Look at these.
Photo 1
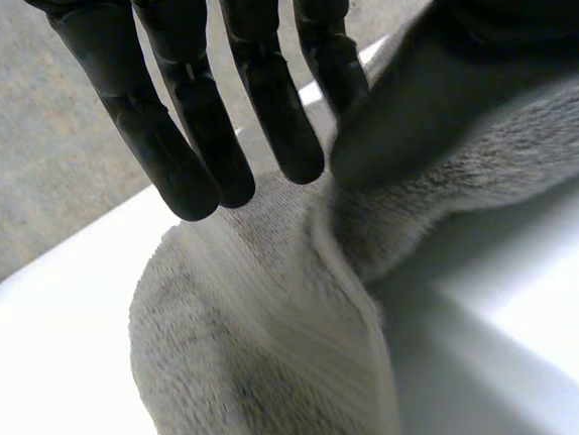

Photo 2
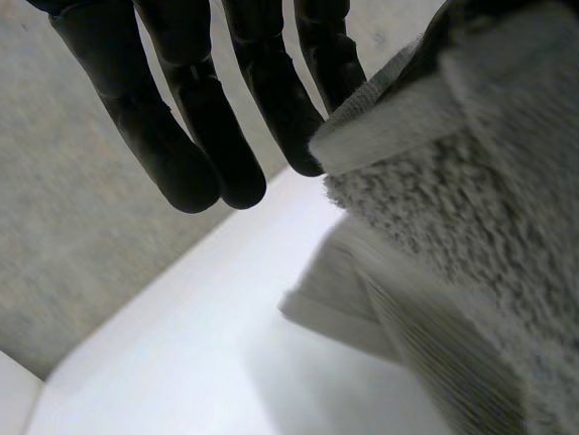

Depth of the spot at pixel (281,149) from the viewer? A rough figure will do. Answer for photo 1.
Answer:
Around 15 cm.
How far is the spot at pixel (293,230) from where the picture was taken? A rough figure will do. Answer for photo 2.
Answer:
Around 45 cm.
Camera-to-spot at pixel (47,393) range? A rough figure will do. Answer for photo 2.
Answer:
Around 54 cm.
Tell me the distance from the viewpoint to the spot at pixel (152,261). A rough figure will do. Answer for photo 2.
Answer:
Around 63 cm.
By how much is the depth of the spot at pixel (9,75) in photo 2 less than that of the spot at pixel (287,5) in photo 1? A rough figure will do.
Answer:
14 cm.
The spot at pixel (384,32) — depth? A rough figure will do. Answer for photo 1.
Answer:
Around 74 cm.
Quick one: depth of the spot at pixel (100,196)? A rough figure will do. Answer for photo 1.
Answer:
Around 65 cm.
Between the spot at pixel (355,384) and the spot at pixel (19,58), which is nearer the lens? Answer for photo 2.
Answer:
The spot at pixel (355,384).
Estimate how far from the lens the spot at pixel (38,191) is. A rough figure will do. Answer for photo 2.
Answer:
Around 56 cm.
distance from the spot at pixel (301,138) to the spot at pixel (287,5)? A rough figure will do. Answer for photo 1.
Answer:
Around 61 cm.
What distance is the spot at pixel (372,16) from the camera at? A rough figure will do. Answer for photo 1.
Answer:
Around 72 cm.
